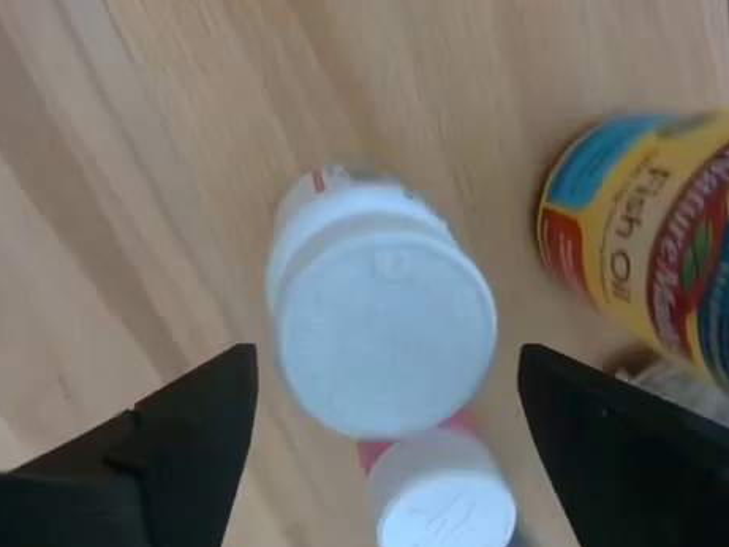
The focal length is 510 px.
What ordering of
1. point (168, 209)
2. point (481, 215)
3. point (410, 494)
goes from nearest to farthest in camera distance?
point (410, 494)
point (481, 215)
point (168, 209)

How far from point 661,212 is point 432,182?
0.08 meters

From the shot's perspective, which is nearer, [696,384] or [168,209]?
[696,384]

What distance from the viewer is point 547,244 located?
18.6 centimetres

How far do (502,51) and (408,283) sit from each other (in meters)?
0.12

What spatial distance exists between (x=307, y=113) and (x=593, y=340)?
15.1cm

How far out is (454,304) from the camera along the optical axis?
0.10 metres

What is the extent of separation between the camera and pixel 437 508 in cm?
13.3

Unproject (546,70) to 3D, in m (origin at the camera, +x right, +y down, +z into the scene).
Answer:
(0.064, -0.071, 0.182)

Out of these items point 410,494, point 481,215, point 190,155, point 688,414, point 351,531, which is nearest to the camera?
point 688,414

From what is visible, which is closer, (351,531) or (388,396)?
(388,396)

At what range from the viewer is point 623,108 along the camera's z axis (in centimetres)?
19.0

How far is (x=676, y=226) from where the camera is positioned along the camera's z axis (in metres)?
0.12

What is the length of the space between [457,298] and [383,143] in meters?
0.10

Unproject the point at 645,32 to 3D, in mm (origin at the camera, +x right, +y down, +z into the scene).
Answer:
(98, -84, 181)

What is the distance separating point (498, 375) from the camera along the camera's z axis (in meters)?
0.22

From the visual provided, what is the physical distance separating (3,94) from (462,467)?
219mm

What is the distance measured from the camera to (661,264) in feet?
0.42

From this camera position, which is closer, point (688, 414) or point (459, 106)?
point (688, 414)

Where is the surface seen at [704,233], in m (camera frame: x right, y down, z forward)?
(0.076, -0.009, 0.116)

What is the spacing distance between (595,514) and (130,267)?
0.21 meters

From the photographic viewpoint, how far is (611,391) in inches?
3.25

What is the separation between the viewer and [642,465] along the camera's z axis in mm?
70
